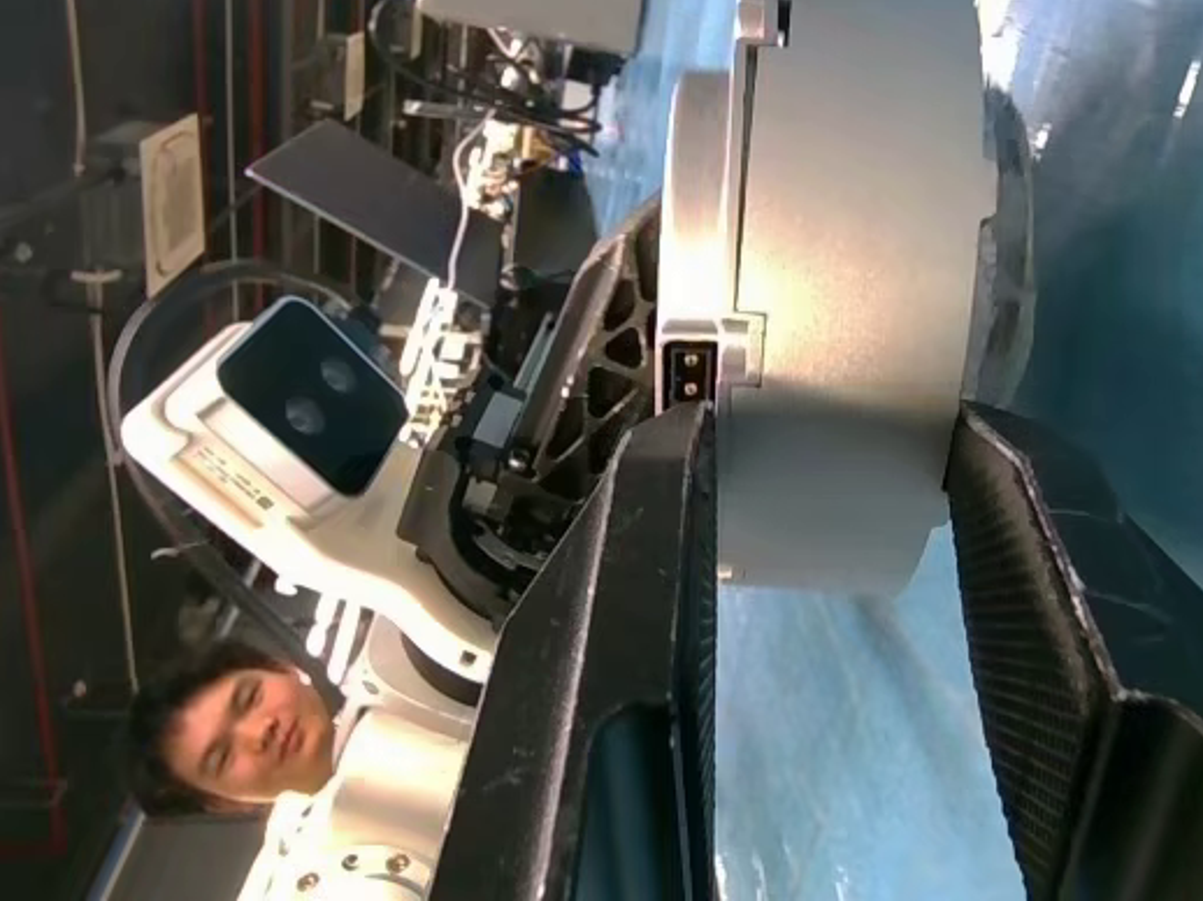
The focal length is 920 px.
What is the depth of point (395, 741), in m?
0.238
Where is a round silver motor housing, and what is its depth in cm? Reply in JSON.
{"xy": [832, 179], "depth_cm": 9.0}
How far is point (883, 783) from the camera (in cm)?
17.2
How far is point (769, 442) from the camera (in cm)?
9.5
